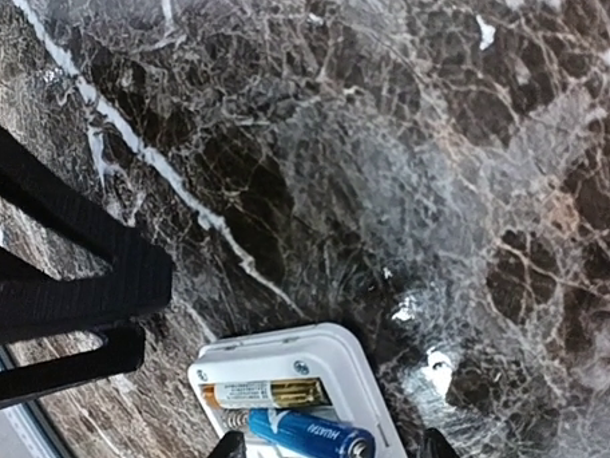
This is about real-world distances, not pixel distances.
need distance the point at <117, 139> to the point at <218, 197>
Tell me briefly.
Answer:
About 4.4 centimeters, straight-line.
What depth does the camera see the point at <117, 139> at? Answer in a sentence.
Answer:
The camera is 13.4 centimeters from the point at <117, 139>.
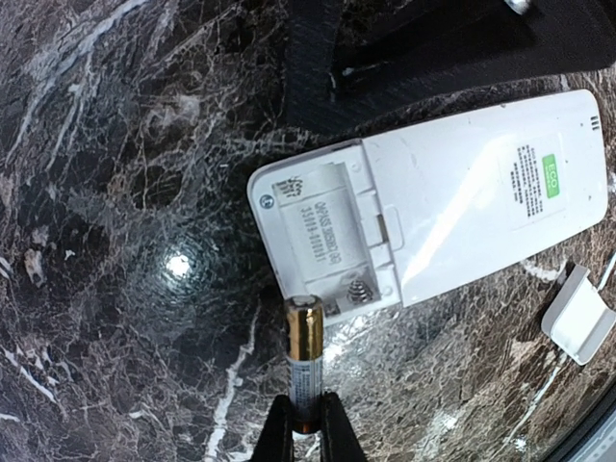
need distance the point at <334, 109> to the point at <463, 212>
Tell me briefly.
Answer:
About 5.0 centimeters, straight-line.
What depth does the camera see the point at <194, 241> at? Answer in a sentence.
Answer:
The camera is 10.9 centimeters from the point at <194, 241>.
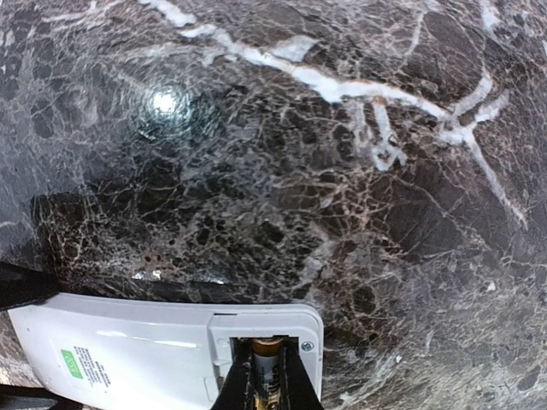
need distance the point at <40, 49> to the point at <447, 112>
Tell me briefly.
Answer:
About 16.2 centimeters, straight-line.
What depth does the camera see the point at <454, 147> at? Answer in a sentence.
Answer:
The camera is 7.9 centimeters from the point at <454, 147>.
